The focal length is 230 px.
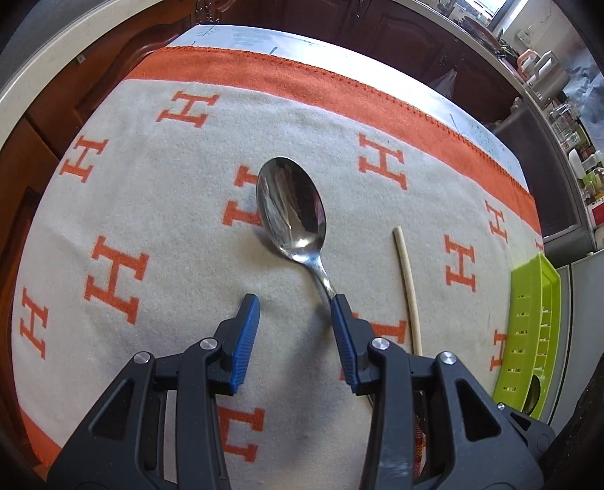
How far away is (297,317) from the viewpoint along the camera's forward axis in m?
0.130

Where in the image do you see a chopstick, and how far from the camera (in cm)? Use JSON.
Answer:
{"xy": [408, 290], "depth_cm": 14.7}

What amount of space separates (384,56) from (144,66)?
32.43 inches

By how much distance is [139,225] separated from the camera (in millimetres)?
126

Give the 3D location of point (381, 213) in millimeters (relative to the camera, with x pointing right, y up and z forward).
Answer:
(63, 17, 164)

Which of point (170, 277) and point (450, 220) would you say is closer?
point (170, 277)

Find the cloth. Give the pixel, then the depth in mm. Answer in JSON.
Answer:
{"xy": [189, 234], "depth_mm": 132}

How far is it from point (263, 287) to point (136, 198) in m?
0.106

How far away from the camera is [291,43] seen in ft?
0.763

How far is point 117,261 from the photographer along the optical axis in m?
0.116

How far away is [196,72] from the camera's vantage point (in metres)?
0.179

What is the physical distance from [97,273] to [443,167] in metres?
0.314

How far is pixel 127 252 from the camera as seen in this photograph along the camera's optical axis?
0.119 m

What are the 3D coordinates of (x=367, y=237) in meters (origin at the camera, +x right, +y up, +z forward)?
(0.049, 0.000, 0.155)

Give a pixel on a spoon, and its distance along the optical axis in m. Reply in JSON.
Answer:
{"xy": [293, 211], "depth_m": 0.131}

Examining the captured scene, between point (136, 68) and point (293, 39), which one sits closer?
point (136, 68)

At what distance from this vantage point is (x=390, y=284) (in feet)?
0.485

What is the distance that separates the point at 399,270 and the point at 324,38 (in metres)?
0.872

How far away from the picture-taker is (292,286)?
0.444ft

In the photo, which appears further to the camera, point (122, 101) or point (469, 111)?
point (469, 111)

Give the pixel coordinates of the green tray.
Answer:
(529, 339)
